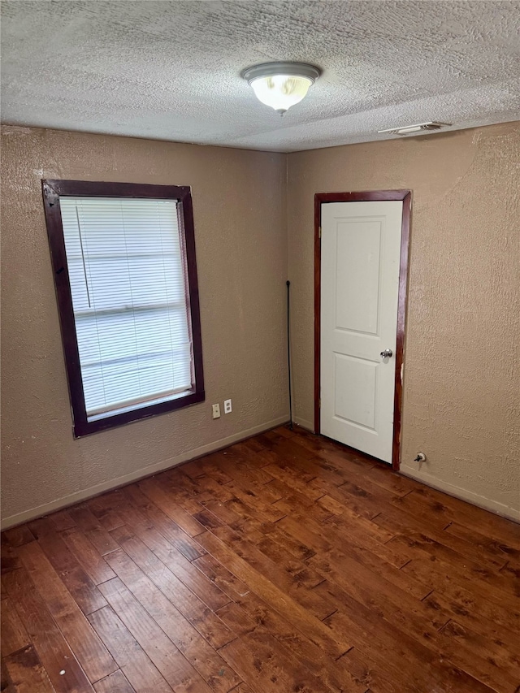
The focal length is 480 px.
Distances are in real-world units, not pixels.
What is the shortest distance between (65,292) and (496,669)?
2904mm

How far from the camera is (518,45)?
1.42m

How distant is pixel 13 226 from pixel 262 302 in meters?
1.92

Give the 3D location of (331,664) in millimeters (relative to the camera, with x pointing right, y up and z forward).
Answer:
(300, -1342, 2041)

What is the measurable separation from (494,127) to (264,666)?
9.67 feet

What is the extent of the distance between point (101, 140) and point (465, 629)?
330cm

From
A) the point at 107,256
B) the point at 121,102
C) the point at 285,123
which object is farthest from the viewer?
the point at 107,256

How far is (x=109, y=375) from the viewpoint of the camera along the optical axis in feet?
10.8

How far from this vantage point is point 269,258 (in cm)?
400

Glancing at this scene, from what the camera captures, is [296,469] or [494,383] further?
[296,469]

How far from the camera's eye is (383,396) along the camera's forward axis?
3.58m

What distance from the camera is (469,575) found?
8.30ft

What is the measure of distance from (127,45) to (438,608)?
8.62 feet

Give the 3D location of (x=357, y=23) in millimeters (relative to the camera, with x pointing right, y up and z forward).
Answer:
(254, 840, 1258)

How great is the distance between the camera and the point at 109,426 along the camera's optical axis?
3.30m

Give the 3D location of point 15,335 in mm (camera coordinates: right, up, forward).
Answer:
(-1443, 62, 2854)

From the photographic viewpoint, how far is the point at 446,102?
7.12 ft

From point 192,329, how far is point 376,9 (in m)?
2.65

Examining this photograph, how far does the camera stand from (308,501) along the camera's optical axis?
3.24 m

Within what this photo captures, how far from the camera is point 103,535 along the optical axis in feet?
9.67

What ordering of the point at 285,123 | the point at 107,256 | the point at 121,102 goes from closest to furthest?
1. the point at 121,102
2. the point at 285,123
3. the point at 107,256

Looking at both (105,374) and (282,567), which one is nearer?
(282,567)

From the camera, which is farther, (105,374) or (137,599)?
(105,374)
